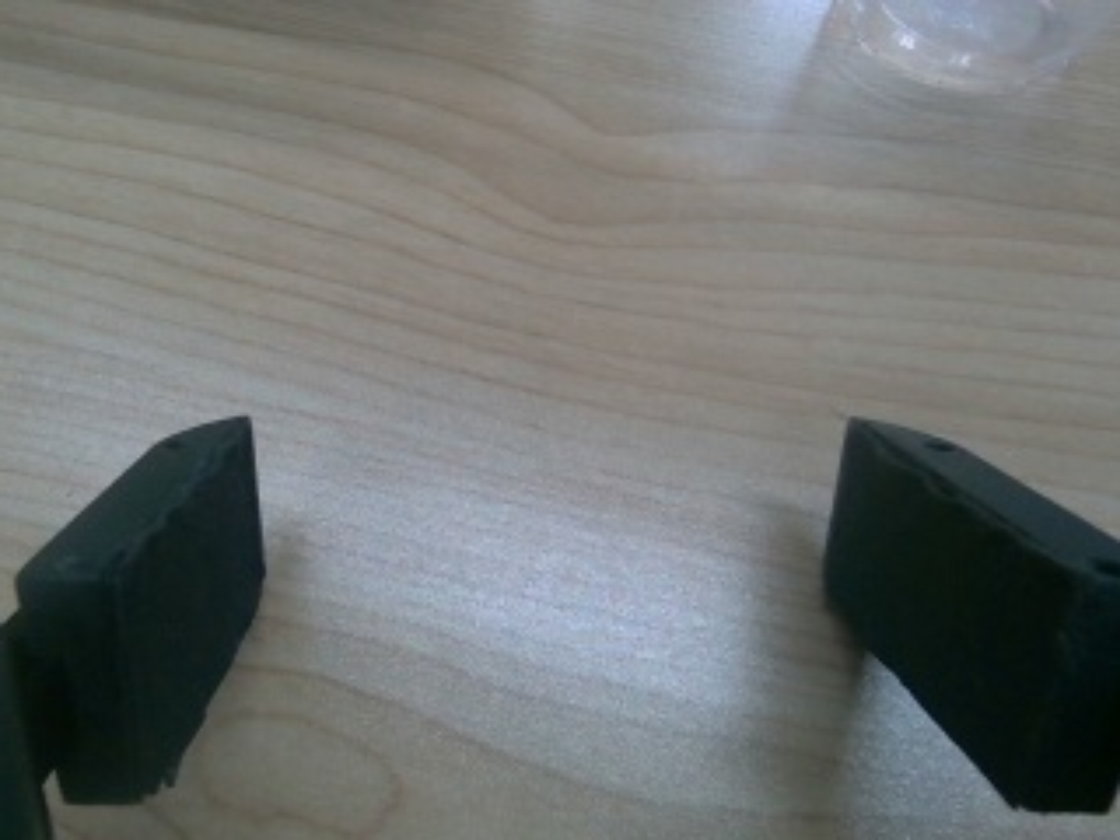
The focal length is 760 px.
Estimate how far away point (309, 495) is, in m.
0.11
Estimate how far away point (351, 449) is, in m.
0.11
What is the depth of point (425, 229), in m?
0.13
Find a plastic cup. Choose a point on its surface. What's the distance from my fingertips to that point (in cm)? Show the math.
Where the fingertips would meet: pixel (538, 463), depth ≈ 11.2 cm
Plastic cup: pixel (971, 43), depth ≈ 15.6 cm
Ahead = object depth − fingertip depth = 15.6 − 11.2 = 4.4 cm
Right of the fingertips ≈ 9.3 cm
Down from the fingertips ≈ -8.4 cm
Distance = √(ahead² + right² + down²) = √(4.4² + 9.3² + (-8.4)²) = 13.3 cm
